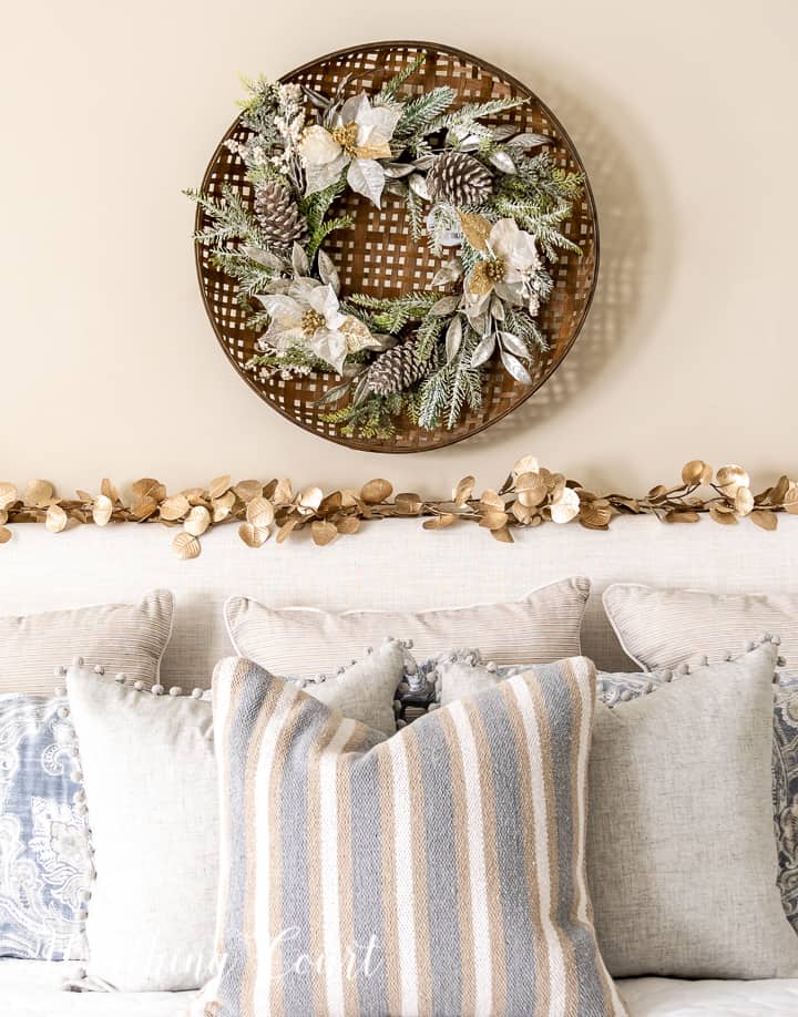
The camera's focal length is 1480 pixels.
The dark brown basket measures 0.58 metres across.
Physically, the white poinsettia flower at (314, 324) is about 0.19 metres in length.
The distance of the woven basket rim at (576, 328) from the dark brown basket at (396, 248) is about 0.29 metres.
The longest measurement of the bed pillow at (425, 630) is around 0.47 metres.
The width of the woven basket rim is 0.58 metres.
